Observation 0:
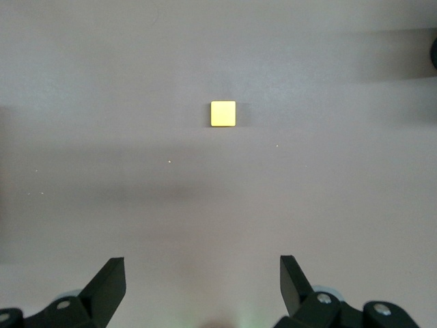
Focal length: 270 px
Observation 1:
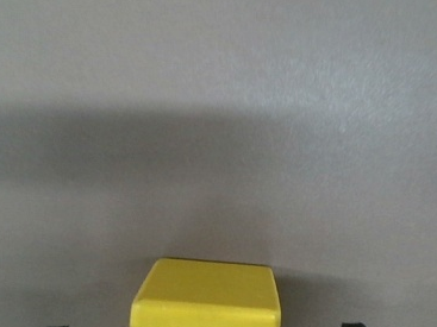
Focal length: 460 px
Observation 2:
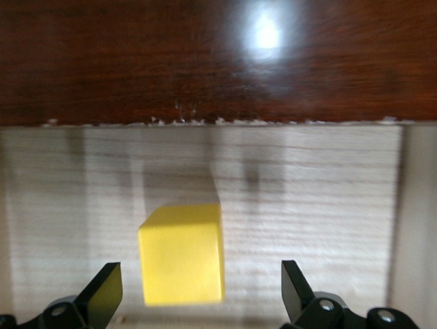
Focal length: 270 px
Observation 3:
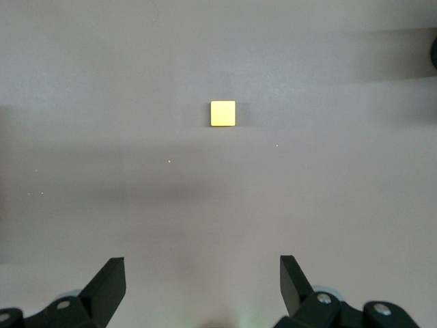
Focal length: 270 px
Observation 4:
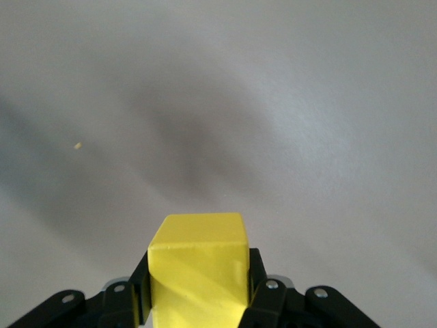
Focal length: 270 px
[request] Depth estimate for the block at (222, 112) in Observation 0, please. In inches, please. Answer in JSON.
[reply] {"answer_in": 21.5}
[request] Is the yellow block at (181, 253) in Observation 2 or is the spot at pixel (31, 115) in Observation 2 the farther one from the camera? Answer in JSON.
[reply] {"answer": "yellow block at (181, 253) in Observation 2"}
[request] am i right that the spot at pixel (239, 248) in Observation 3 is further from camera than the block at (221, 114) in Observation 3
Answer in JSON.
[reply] {"answer": true}
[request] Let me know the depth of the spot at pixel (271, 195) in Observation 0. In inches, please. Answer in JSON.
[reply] {"answer_in": 24.2}
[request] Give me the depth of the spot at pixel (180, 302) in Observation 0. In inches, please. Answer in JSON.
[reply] {"answer_in": 26.6}
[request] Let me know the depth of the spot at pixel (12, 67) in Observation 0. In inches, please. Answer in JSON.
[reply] {"answer_in": 22.3}
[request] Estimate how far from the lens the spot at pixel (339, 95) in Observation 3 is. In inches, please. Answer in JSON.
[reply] {"answer_in": 22.4}
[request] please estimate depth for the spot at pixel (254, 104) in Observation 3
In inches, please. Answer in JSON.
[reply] {"answer_in": 22.7}
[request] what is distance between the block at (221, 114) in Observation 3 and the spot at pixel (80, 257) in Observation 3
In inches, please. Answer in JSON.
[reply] {"answer_in": 19.7}
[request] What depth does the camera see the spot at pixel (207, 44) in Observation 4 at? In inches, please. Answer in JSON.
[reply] {"answer_in": 10.4}
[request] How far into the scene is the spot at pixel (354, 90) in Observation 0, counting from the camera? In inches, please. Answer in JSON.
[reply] {"answer_in": 22.3}
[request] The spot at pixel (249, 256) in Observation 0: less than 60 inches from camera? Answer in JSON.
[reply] {"answer": true}
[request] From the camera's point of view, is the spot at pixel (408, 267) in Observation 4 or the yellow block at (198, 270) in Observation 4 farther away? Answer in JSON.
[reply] {"answer": "spot at pixel (408, 267) in Observation 4"}
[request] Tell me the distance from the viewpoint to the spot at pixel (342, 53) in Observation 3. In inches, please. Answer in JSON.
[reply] {"answer_in": 21.7}
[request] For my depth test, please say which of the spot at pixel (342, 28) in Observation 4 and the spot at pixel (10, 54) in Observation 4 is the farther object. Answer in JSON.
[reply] {"answer": "spot at pixel (10, 54) in Observation 4"}
